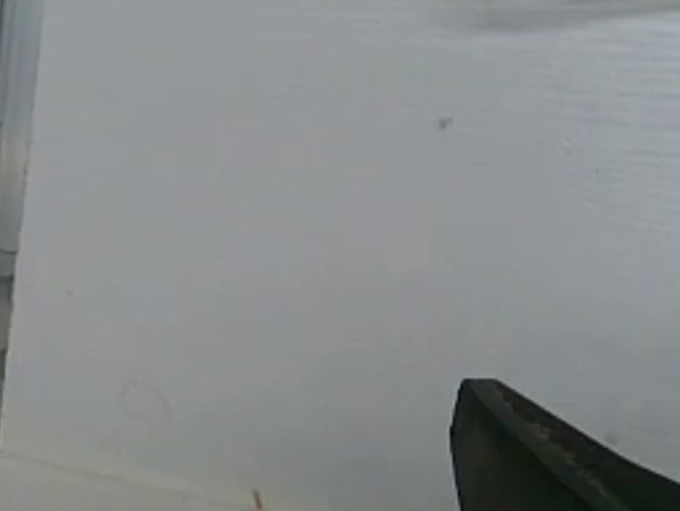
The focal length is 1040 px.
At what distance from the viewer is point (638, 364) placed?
0.304 m

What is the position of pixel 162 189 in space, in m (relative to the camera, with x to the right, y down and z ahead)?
(-0.062, -0.023, 0.356)

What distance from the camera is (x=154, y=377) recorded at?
0.355m

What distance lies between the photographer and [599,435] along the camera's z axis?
1.004 feet

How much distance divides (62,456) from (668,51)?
239mm

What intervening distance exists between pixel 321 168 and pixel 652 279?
0.105m

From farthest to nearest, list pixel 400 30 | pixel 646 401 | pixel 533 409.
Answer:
pixel 400 30, pixel 646 401, pixel 533 409

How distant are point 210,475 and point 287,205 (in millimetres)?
94

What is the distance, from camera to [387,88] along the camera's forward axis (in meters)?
0.331

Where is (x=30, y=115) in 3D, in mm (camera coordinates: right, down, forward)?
(-121, -55, 395)

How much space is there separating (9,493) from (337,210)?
16.0 cm

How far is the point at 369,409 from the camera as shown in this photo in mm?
329

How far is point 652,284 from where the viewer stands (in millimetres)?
303

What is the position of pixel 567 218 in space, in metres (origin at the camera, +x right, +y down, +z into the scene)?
(0.065, -0.010, 0.312)

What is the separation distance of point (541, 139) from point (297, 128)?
0.077m

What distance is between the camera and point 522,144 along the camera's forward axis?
31.6 centimetres

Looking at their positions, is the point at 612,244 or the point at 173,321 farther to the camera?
the point at 173,321

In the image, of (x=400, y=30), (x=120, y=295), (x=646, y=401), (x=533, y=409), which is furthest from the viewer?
(x=120, y=295)

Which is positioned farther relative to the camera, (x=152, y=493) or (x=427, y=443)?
(x=152, y=493)

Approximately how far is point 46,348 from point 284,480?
103mm

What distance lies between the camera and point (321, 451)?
1.094ft

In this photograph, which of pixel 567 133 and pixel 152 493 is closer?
pixel 567 133

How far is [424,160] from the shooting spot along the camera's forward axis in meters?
0.326
